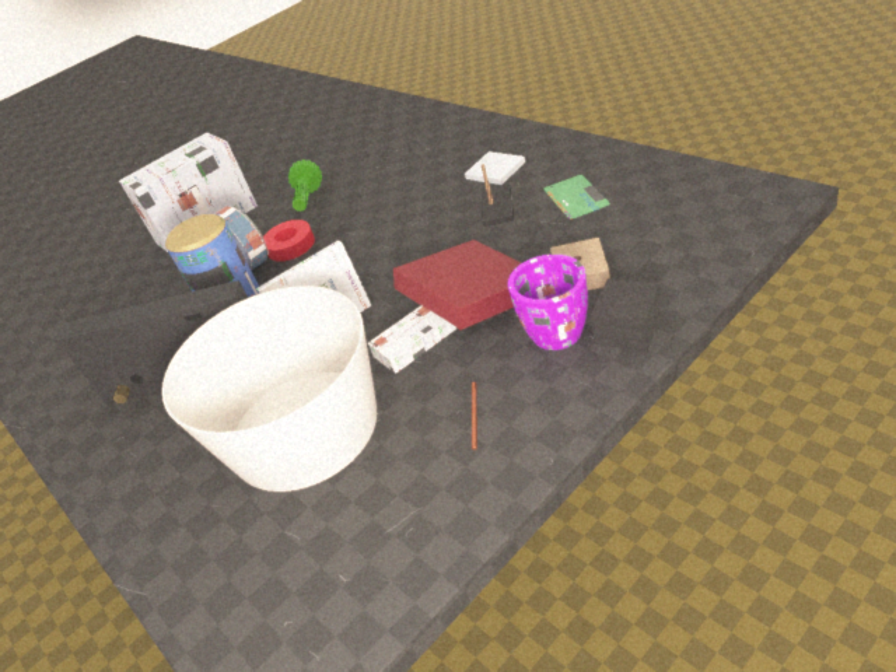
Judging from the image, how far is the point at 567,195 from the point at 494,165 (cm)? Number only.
13.3
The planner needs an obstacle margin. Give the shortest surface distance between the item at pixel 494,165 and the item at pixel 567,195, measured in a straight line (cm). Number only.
6.3
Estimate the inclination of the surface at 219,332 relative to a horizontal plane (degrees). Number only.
80
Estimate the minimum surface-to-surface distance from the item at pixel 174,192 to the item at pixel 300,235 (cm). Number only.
11.4
